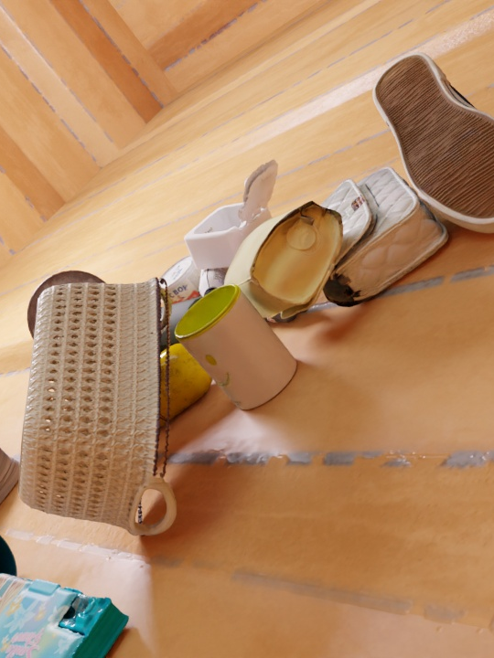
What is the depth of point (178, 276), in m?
1.271
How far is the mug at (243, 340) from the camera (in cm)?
86.7
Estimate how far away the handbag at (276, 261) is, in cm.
87.4
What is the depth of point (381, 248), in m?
0.895
